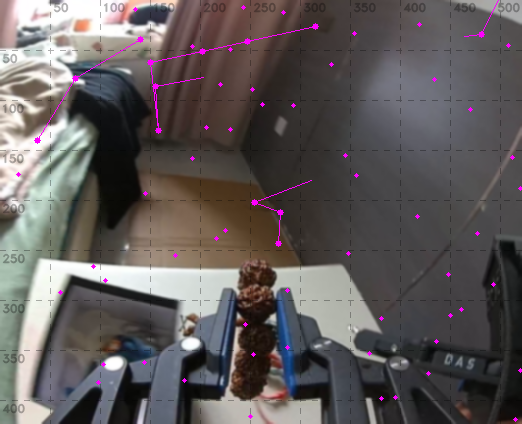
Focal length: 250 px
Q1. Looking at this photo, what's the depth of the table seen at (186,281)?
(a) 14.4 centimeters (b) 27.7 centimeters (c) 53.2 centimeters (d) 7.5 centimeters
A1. (b)

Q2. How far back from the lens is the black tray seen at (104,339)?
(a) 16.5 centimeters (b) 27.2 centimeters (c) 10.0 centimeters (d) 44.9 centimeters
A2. (a)

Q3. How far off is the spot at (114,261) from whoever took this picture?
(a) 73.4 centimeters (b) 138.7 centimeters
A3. (a)

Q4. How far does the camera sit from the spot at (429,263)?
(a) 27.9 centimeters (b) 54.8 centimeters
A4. (b)

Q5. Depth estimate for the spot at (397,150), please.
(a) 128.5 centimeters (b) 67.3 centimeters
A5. (b)

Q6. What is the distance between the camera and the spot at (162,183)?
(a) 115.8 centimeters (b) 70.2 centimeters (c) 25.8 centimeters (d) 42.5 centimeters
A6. (a)

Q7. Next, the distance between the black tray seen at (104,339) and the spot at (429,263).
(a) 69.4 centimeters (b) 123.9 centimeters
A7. (a)

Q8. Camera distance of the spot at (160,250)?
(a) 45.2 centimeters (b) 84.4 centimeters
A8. (b)

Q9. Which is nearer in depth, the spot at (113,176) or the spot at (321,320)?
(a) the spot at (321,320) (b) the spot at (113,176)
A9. (a)

